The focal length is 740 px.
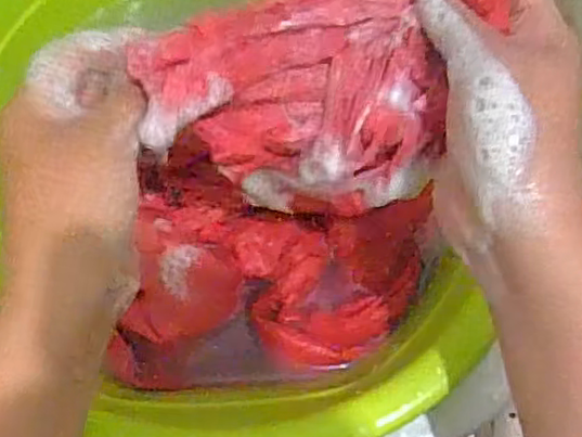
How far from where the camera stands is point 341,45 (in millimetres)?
307

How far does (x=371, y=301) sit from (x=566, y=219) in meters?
0.17

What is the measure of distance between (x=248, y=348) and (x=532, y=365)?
181 millimetres

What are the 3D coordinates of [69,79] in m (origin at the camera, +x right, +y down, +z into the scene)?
(-0.093, -0.059, 0.309)

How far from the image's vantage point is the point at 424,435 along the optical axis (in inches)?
15.31

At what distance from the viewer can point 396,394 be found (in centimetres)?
35.3

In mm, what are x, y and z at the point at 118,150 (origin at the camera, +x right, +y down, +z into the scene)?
(-67, -27, 287)

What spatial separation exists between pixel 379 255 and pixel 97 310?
0.643 feet

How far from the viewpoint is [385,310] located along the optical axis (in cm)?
42.4

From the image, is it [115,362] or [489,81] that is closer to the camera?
[489,81]

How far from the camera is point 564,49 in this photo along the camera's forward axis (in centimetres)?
28.7

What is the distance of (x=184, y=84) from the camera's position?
0.974ft

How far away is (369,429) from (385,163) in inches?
4.86

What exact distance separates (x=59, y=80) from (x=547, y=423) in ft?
0.77

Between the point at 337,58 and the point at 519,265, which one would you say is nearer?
the point at 519,265

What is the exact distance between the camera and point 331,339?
419 mm

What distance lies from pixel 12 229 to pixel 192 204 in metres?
0.15

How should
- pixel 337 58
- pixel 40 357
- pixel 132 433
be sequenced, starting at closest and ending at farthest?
pixel 40 357 < pixel 337 58 < pixel 132 433

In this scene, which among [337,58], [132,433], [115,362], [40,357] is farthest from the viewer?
[115,362]

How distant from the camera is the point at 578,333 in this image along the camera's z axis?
0.26 metres

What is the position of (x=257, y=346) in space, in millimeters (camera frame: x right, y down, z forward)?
(-19, 73, 418)

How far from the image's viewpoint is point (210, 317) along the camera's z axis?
414 mm

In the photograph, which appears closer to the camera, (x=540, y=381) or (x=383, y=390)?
(x=540, y=381)
